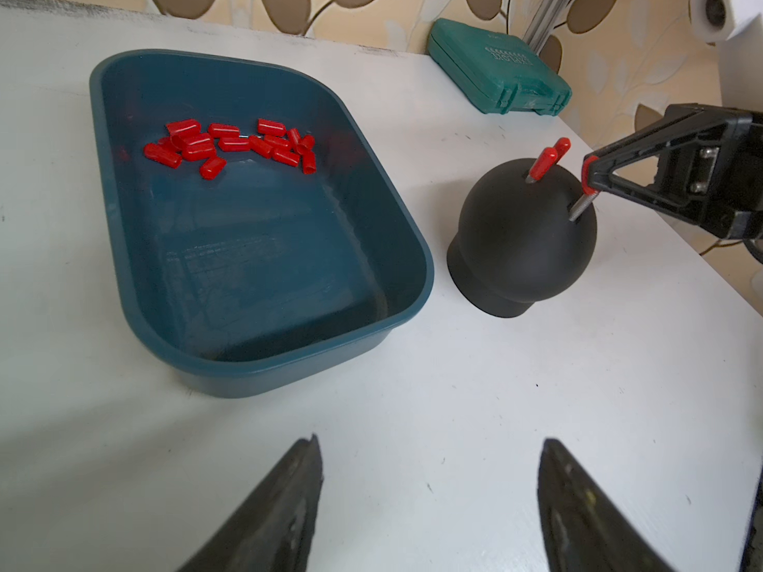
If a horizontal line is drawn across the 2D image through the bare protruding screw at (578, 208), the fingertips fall below it.
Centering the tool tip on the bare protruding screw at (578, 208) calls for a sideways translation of 4.6 inches to the right.
